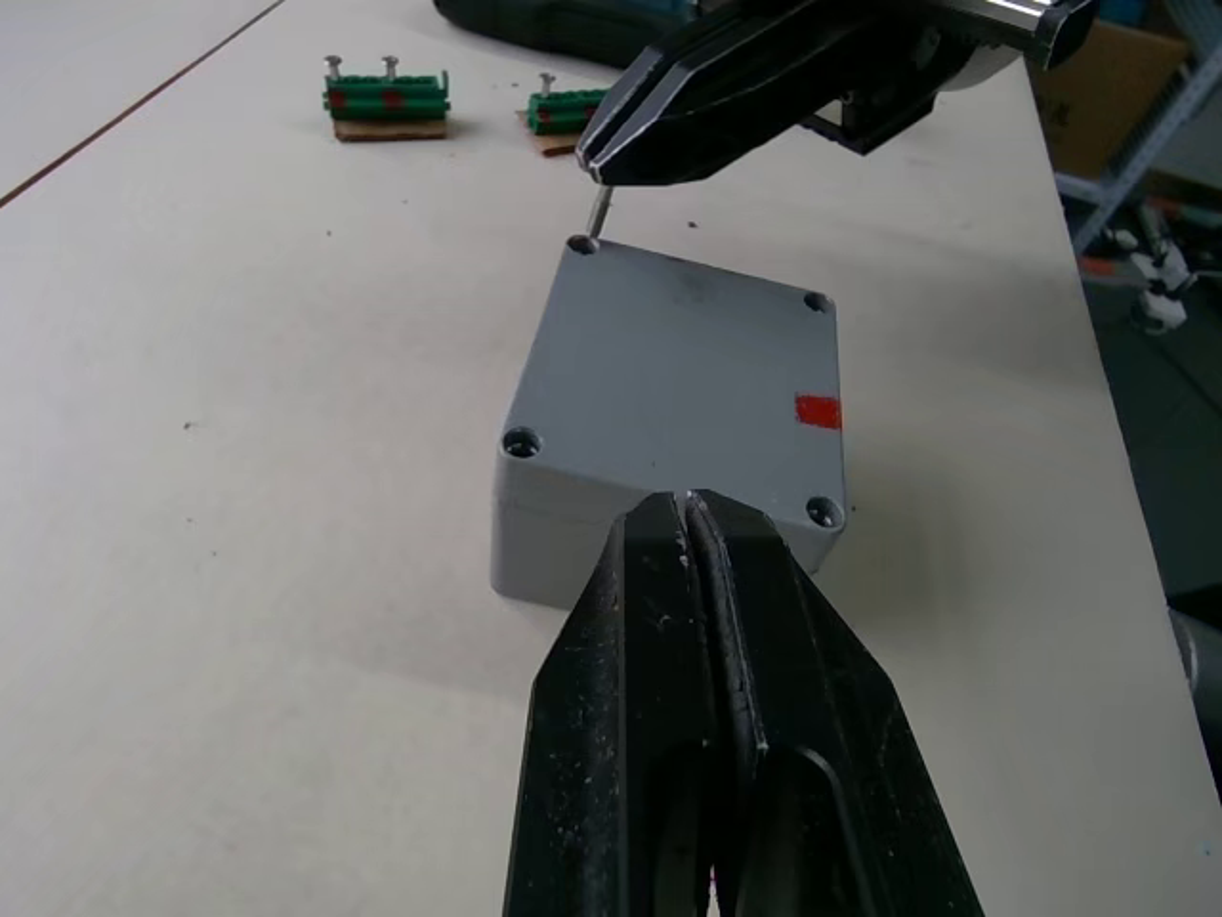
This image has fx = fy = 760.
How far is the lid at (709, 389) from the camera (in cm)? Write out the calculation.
Real span ≈ 7.0 cm
Opposite edges: (533, 347), (838, 420)
Span in pixels = √((838 - 533)² + (420 - 347)²) = 314 px
Distance from the camera = focal length · real span / span in pixels = 760 · 7.0 / 314 = 16.9 cm
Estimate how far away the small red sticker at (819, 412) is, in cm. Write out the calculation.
Real span ≈ 1.1 cm
Opposite edges: (795, 409), (841, 415)
Span in pixels = √((841 - 795)² + (415 - 409)²) = 46 px
Distance from the camera = focal length · real span / span in pixels = 760 · 1.1 / 46 = 18.2 cm
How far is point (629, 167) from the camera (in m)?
0.174
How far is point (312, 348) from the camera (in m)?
0.226
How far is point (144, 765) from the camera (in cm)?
15.1
